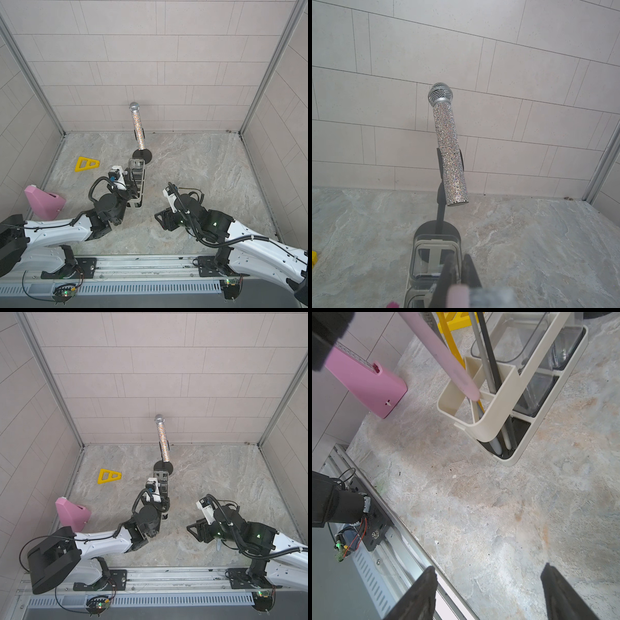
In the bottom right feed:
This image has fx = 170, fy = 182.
Question: How should the TCP move, along its own three axes, to reach the toothbrush holder at <517, 389> in millimetres? Roughly is fine.
Answer: 29 mm right, 82 mm up, 152 mm forward

Question: How far are the pincers' tips from the dark brush at <494, 364> in millimetres? Roughly is fine.
Answer: ~182 mm

